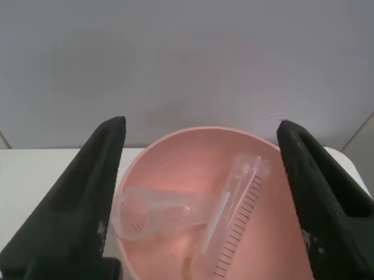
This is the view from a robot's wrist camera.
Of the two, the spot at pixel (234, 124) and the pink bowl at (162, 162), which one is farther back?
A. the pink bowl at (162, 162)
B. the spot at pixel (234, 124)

B

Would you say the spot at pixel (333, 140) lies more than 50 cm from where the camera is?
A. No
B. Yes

A

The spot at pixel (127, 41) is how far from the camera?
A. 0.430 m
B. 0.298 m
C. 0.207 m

C

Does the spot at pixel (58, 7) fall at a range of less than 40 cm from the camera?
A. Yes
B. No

A

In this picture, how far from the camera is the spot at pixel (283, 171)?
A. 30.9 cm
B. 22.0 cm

B

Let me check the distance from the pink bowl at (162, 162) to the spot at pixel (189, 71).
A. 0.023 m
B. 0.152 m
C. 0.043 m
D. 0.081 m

D

